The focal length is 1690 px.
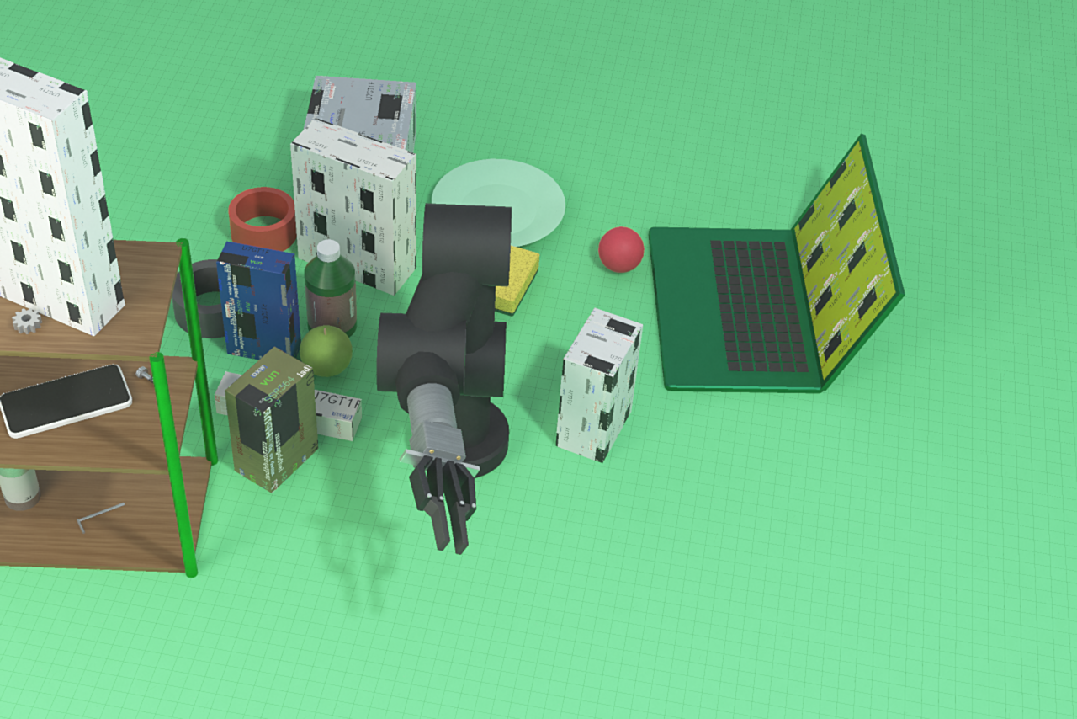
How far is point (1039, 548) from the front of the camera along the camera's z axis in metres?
2.16

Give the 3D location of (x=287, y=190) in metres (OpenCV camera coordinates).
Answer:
(-0.379, -0.254, 2.554)

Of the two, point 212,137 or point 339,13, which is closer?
point 212,137

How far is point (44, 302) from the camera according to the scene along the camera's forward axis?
1804mm

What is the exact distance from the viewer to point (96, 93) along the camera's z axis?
269.0cm

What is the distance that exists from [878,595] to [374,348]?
75.7 centimetres

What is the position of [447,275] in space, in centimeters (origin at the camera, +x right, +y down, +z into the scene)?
(-10.7, -9.8, 198.1)

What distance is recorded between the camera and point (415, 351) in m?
1.98

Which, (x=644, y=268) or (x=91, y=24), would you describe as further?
(x=91, y=24)

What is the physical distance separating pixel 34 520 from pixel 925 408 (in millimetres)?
1179

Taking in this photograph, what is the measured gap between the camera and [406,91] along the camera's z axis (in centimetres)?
257.5

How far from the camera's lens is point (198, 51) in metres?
2.78

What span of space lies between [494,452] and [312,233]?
45.7 cm

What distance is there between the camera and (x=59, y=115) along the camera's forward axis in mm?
1600

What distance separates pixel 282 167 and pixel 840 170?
0.84m

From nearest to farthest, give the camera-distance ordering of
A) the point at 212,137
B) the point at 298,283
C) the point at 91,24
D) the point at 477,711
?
the point at 477,711, the point at 298,283, the point at 212,137, the point at 91,24

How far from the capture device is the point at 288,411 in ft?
6.87
